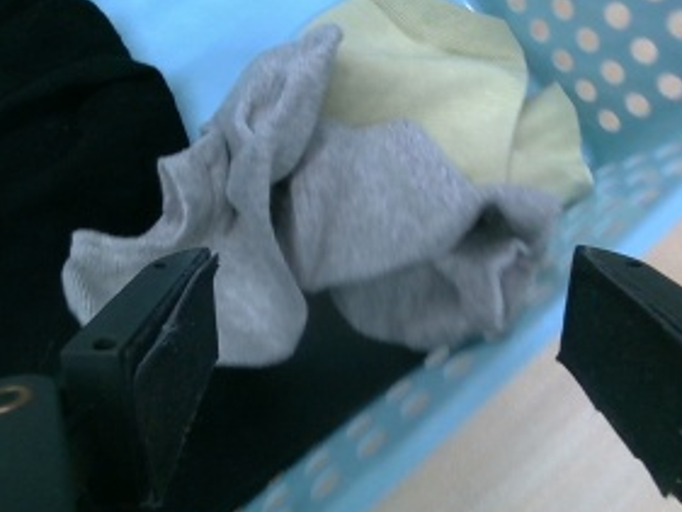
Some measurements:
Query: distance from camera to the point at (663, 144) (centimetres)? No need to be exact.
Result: 18 cm
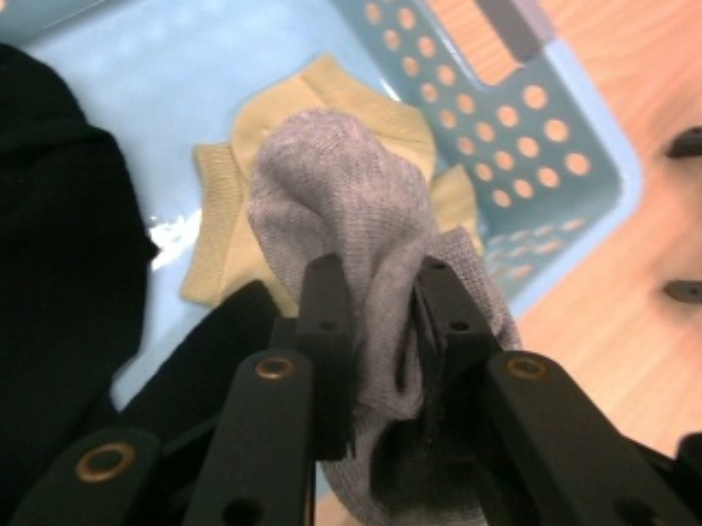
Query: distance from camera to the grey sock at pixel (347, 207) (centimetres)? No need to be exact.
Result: 10 cm
